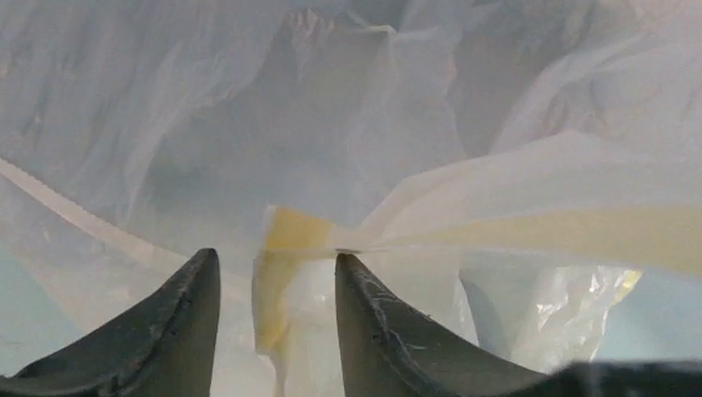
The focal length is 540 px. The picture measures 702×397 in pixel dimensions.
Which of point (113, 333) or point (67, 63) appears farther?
point (67, 63)

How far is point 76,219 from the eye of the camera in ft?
0.744

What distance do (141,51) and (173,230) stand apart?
0.089m

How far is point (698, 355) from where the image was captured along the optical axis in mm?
426

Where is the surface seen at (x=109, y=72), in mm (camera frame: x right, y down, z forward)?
(-114, -60, 244)

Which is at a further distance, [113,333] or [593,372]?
[113,333]

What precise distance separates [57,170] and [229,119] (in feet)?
0.277

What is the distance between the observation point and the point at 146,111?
0.247m

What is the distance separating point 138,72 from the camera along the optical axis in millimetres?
249

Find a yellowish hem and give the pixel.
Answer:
(299, 234)

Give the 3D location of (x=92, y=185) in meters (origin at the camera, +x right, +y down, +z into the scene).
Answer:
(-0.116, -0.006, 0.231)

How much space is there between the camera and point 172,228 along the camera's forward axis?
24.2 centimetres

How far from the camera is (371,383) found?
91 millimetres

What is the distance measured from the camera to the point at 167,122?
251 mm

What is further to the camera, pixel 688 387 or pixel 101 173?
pixel 101 173

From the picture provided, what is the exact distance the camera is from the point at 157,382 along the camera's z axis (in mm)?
73

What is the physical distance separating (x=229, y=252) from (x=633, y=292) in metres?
0.313
